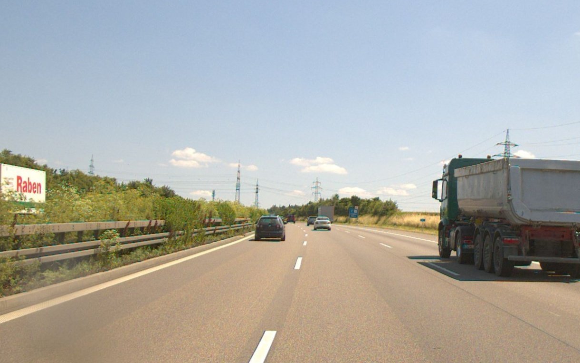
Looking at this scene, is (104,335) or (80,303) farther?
(80,303)

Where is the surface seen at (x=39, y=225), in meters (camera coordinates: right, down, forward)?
(-4.99, 0.85, 15.73)

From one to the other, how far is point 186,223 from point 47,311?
19.5 metres

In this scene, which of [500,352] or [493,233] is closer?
[500,352]

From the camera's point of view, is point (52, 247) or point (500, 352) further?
point (52, 247)

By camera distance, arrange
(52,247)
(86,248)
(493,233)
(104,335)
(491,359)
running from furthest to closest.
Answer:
(493,233), (86,248), (52,247), (104,335), (491,359)

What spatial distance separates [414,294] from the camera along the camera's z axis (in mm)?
14872

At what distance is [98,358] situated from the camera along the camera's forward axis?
8196mm

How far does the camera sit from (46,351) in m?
8.61

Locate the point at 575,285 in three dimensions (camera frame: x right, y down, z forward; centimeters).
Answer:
(656, 226, 1711)

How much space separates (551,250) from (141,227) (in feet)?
43.6

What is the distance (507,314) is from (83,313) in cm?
653

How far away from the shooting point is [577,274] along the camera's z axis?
66.7 ft

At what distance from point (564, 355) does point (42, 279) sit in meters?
10.8

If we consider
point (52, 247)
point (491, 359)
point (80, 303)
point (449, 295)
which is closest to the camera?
point (491, 359)

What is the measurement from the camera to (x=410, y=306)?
1270 centimetres

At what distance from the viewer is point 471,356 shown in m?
8.26

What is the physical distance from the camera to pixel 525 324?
10.7 metres

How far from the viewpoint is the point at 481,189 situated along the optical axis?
74.9ft

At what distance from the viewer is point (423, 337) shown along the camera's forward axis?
967cm

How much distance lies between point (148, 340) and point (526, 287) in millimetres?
9851

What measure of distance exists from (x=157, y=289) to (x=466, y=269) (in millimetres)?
9957

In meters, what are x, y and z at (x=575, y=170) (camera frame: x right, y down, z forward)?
(7.08, -0.28, 18.61)
